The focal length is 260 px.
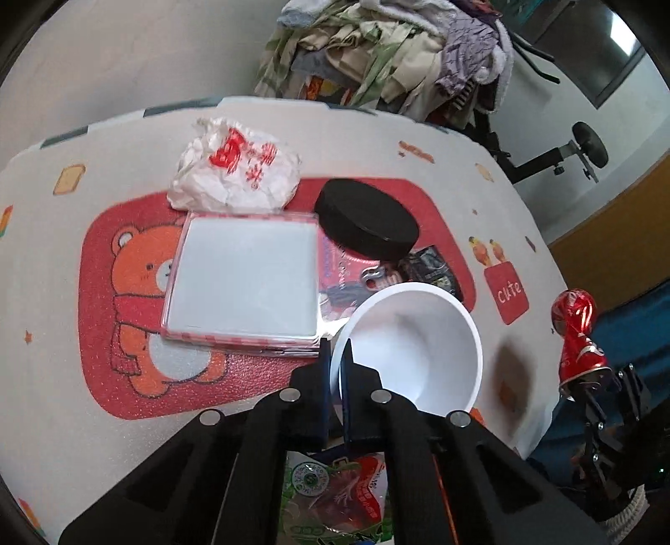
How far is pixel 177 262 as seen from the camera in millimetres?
160

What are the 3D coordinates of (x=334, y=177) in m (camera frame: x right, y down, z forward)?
(0.002, -0.107, 0.258)

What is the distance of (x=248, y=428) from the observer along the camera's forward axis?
0.063m

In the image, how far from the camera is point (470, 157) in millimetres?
426

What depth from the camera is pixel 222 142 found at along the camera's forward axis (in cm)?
17.2

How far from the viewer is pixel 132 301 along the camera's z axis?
0.144m

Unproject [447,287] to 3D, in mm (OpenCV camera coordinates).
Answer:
(105, 8, 220)

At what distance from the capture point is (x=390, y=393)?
0.266 feet

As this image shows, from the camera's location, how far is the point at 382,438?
0.217 feet

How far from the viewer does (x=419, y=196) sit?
0.294 m

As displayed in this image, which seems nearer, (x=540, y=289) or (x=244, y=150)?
(x=244, y=150)

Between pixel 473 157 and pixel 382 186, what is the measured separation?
315 millimetres

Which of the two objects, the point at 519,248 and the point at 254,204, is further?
the point at 519,248

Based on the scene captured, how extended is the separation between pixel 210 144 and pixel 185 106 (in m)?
0.162

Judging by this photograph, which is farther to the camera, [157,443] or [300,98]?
[300,98]

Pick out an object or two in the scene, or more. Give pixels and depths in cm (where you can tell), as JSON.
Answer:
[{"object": "flat white-lidded box", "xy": [243, 281], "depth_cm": 16.9}, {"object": "crumpled white bag", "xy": [235, 171], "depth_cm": 17.9}, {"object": "white paper cup", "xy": [412, 348], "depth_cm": 15.1}, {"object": "black round lid", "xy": [367, 222], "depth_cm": 18.9}, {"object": "table", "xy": [57, 267]}]

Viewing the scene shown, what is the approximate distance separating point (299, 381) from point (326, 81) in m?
0.768

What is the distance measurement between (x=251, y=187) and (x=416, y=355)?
16.9 cm
